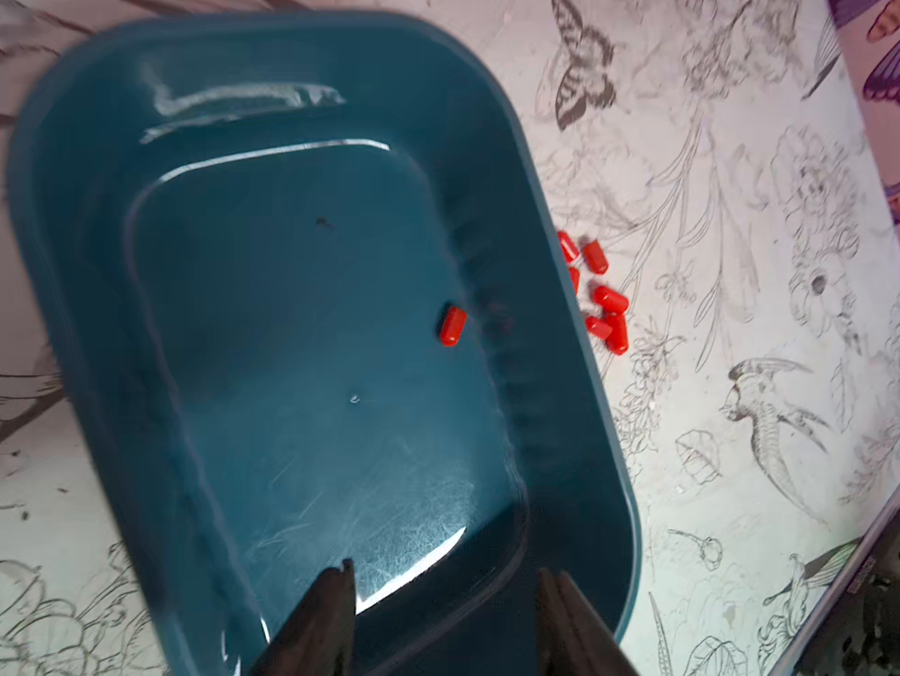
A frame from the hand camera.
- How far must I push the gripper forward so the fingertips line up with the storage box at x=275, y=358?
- around 10.6 cm
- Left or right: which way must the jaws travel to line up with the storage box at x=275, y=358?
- left
